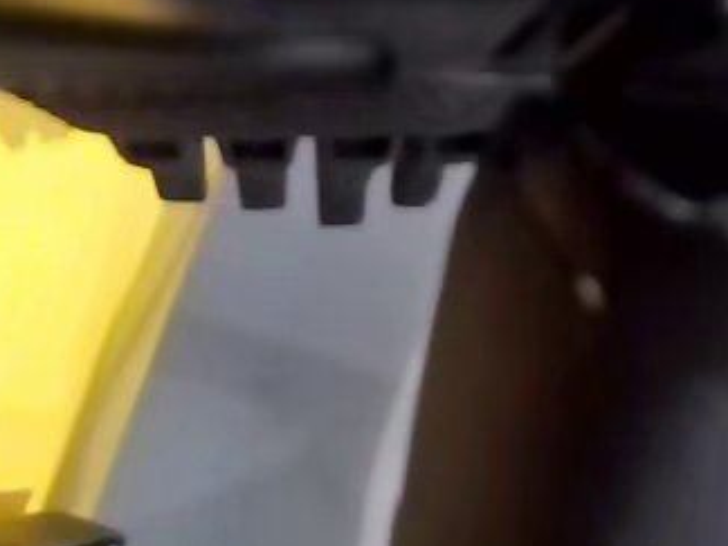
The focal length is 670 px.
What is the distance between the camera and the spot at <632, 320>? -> 0.048 m
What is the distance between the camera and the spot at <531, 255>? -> 0.053 m
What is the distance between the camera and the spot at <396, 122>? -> 0.068 m
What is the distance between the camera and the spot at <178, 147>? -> 0.091 m
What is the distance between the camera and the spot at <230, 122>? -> 0.069 m
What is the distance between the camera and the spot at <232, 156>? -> 0.099 m
